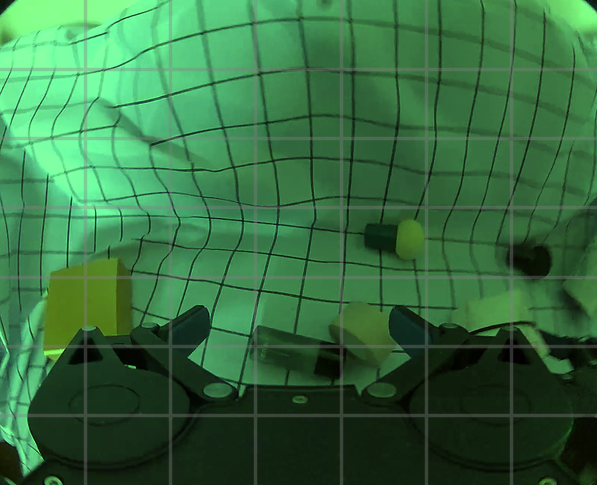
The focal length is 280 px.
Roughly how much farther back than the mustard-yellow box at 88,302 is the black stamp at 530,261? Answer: approximately 3.7cm
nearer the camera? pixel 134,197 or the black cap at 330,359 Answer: the black cap at 330,359
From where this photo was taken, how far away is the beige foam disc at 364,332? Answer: approximately 16.5cm
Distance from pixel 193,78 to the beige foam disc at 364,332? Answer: approximately 20.4cm
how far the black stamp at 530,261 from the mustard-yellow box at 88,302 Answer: approximately 40.1cm
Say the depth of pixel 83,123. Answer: approximately 15.8cm
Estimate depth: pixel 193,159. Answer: approximately 19.7cm
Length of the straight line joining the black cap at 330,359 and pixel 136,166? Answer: approximately 20.4cm
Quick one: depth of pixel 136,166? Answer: approximately 18.8cm
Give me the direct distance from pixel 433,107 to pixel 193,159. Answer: approximately 18.6cm
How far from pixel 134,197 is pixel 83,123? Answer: approximately 8.5cm
